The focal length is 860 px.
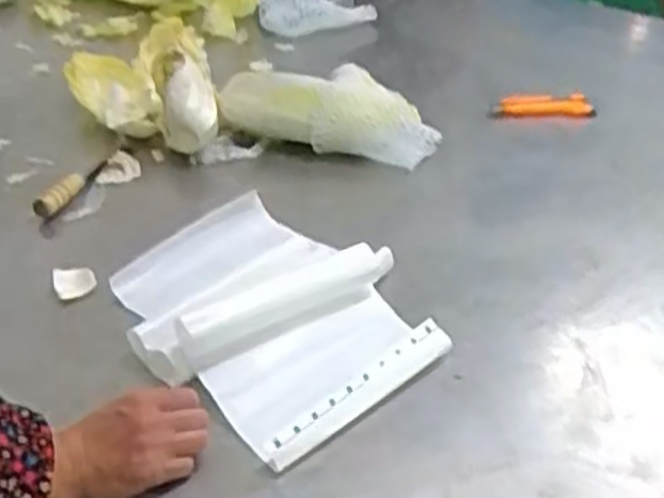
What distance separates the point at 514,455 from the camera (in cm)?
71.8

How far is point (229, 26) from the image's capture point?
1.54m

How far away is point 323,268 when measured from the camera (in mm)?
847

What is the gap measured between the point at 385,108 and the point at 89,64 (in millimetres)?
577

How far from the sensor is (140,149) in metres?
1.24

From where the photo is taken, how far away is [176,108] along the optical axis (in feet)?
3.85

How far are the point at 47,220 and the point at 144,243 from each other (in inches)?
8.10

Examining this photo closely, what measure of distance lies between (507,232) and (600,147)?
23.7 cm

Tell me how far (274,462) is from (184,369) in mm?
143

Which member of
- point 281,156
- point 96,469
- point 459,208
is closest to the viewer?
point 96,469

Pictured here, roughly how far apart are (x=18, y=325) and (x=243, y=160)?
1.296 feet

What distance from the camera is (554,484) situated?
69.6 centimetres

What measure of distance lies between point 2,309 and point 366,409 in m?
0.41

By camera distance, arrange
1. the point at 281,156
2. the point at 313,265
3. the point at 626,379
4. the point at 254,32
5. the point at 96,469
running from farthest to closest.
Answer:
the point at 254,32
the point at 281,156
the point at 313,265
the point at 626,379
the point at 96,469

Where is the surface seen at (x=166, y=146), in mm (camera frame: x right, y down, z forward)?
(-239, -148, 1248)

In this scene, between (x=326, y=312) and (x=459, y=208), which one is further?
(x=459, y=208)

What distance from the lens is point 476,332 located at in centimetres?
83.5

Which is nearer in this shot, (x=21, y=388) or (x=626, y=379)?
(x=626, y=379)

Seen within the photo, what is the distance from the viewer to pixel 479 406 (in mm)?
764

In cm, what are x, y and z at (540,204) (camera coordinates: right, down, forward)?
(24.7, -5.3, 101.4)

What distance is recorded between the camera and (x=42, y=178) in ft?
3.74

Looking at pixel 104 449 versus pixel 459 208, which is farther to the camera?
pixel 459 208

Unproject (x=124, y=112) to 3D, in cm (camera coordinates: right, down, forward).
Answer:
(-29.9, -19.6, 124.3)
